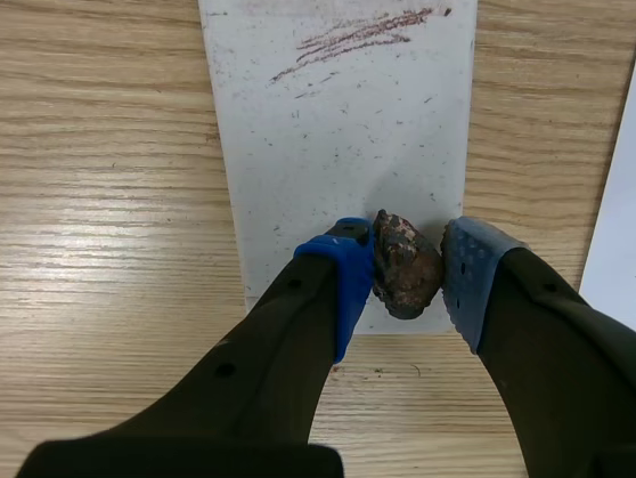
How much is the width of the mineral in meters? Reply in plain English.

Side to side, the width of the mineral is about 0.021 m.

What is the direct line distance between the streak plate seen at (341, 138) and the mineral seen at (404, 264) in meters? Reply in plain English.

The distance from the streak plate to the mineral is 0.044 m.

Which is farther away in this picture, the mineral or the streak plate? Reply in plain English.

For the mineral versus the streak plate, the deeper object is the mineral.

